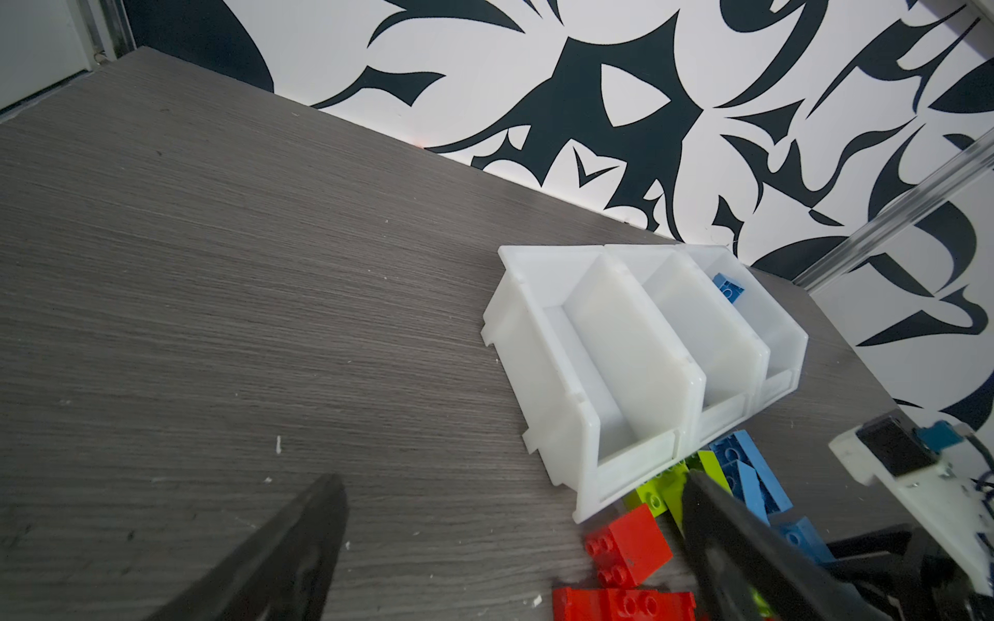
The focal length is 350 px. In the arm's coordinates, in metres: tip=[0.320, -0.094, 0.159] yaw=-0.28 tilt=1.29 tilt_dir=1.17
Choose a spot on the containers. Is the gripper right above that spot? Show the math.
Containers: pixel (542, 387)
Where the gripper would land: (401, 590)
Offset right in the image ≈ 0.068 m
Offset up in the image ≈ 0.104 m
Image right, in the arm's axes = (cos(yaw), sin(yaw)) = (cos(-0.28), sin(-0.28)) = (0.961, -0.276)
Image up, in the arm's axes = (-sin(yaw), cos(yaw)) = (0.276, 0.961)
Move = offset right · image right + offset up · image up = 0.068 · (0.961, -0.276) + 0.104 · (0.276, 0.961) = (0.094, 0.081) m
Goal = tip + move = (0.320, -0.094) + (0.094, 0.081) = (0.414, -0.013) m
Length of the move = √(0.094² + 0.081²) = 0.124 m
Lined up (within 0.02 m)? 0.124 ≥ 0.02, so no
